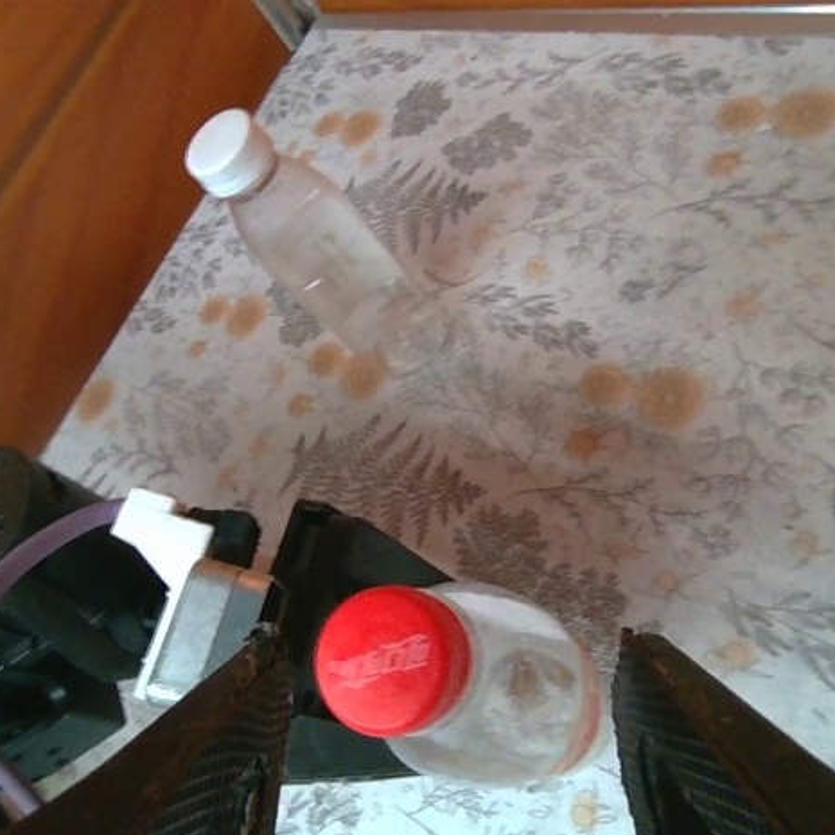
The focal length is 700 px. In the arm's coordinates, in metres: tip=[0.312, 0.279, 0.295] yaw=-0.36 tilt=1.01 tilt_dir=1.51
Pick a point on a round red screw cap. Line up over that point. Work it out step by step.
Round red screw cap: at (388, 661)
Where the gripper would land: (706, 753)
Error right in the image: about -0.030 m
Error up in the image: about 0.009 m
Image right, in the arm's axes = (cos(yaw), sin(yaw)) = (cos(-0.36), sin(-0.36)) = (0.936, -0.352)
Image up, in the arm's axes = (-sin(yaw), cos(yaw)) = (0.352, 0.936)
Move = error right * image right + error up * image up = -0.030 * (0.936, -0.352) + 0.009 * (0.352, 0.936) = (-0.025, 0.019) m
Target = tip + move = (0.312, 0.279) + (-0.025, 0.019) = (0.287, 0.298) m
Length of the move = sqrt((-0.025)^2 + 0.019^2) = 0.031 m
Already lined up (within 0.02 m)? 0.031 >= 0.02, so no
